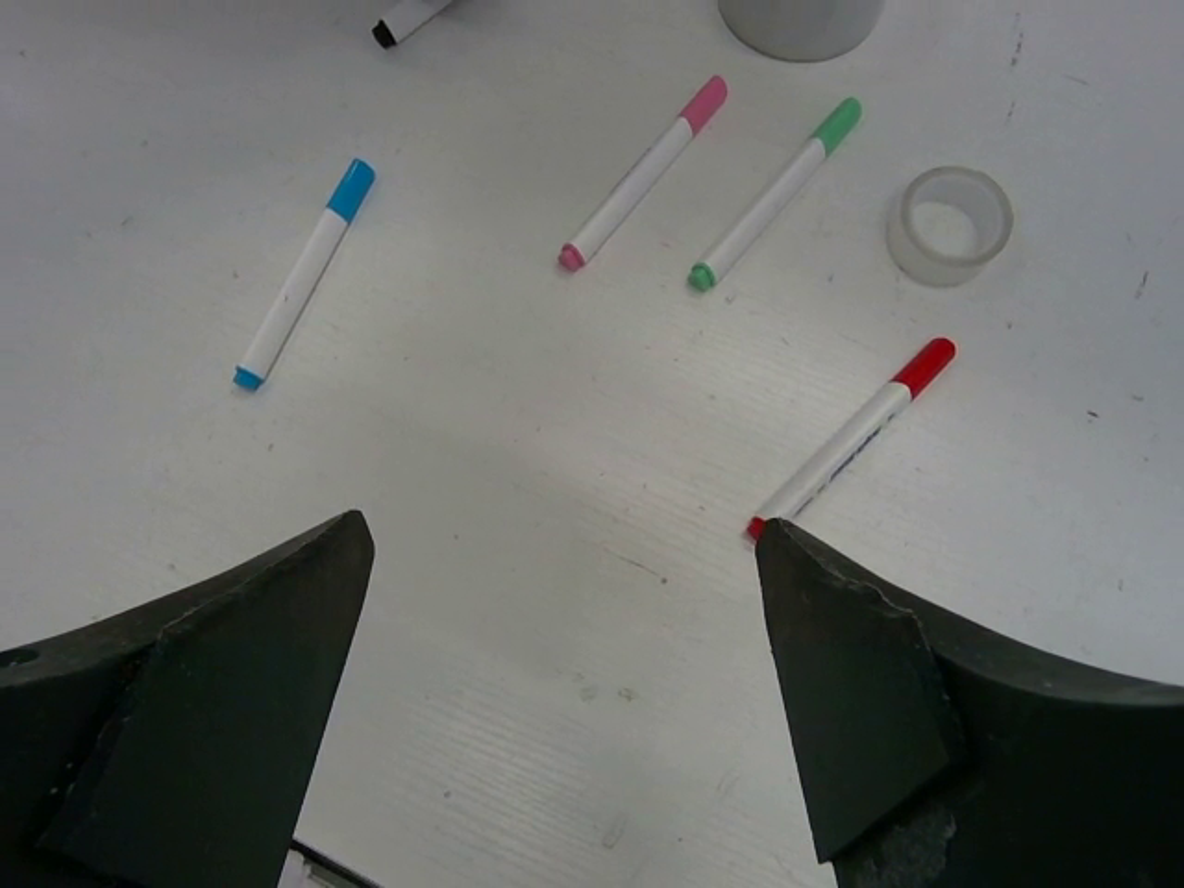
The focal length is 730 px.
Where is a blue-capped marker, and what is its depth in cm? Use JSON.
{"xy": [356, 184], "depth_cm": 34.7}
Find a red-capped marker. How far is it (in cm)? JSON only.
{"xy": [811, 480], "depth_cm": 30.8}
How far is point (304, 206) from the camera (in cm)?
35.4
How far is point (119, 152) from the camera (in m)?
0.37
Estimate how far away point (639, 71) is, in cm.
36.4
